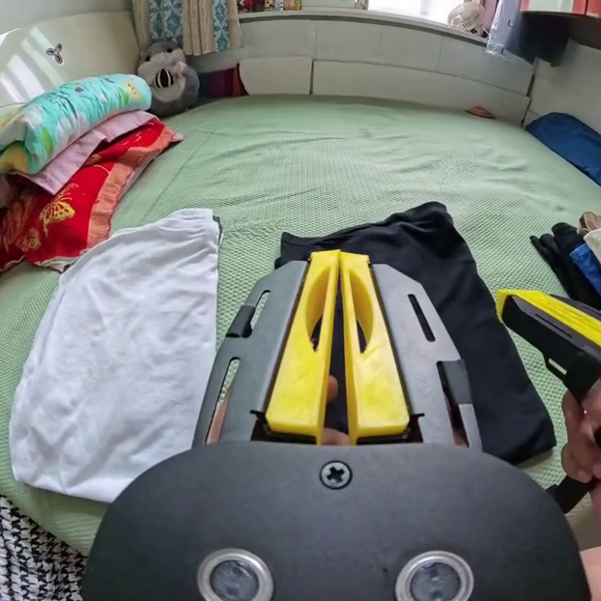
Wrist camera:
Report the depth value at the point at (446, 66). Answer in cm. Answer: around 99 centimetres
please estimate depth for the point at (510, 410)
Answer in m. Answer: around 0.25 metres
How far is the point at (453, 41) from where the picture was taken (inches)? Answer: around 34 inches
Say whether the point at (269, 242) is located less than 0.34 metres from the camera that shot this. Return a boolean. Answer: false
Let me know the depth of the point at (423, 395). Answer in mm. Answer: around 68 millimetres
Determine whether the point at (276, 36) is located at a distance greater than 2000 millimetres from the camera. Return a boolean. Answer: false
